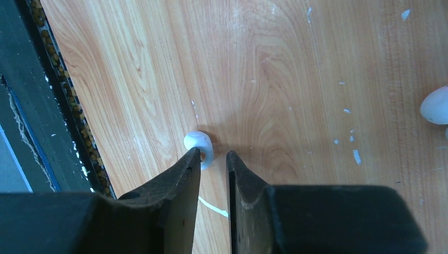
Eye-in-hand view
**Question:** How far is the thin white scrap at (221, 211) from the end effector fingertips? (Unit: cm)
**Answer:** Around 5.5 cm.

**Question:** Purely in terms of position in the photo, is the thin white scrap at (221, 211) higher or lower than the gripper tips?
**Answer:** Lower.

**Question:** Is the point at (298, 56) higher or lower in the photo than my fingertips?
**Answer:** Higher.

